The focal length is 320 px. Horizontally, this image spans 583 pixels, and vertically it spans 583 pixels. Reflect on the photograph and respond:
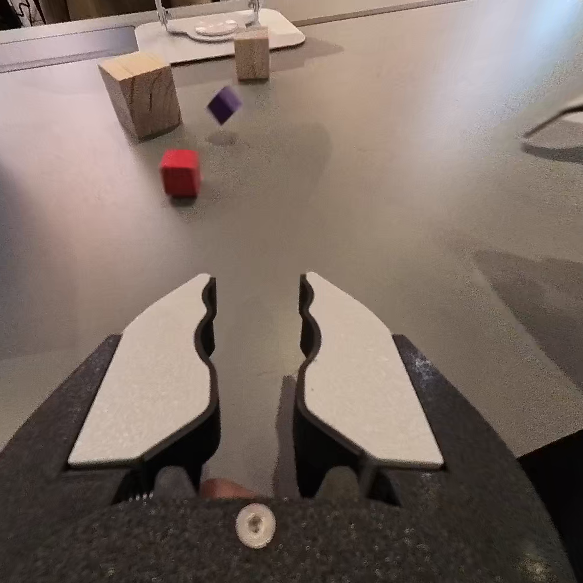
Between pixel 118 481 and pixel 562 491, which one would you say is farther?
pixel 562 491

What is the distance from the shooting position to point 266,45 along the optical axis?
37.4 centimetres

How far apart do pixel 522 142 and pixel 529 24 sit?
334mm

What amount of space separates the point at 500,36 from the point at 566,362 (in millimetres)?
498

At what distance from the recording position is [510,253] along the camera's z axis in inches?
9.19

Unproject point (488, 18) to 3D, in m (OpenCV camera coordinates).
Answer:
(0.288, -0.404, 0.526)

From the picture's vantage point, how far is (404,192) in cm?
26.9

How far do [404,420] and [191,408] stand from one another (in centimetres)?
4.6

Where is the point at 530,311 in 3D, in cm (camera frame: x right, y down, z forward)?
(13.8, 1.3, 20.5)

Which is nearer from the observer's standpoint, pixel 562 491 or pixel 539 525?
pixel 539 525

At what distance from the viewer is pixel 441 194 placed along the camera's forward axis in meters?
0.27

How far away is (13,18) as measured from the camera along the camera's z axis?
5.511 ft

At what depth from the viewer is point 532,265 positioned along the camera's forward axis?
0.23 m

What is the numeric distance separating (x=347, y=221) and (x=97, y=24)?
22.61 inches

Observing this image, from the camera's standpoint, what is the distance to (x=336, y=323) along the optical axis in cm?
9.9

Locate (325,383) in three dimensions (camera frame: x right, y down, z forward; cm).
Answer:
(0.8, 2.2, 7.8)

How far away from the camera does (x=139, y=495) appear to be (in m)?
0.06

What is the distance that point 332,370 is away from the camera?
82 millimetres

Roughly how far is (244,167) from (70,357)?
0.662 ft

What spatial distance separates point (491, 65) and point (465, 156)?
21.3 centimetres
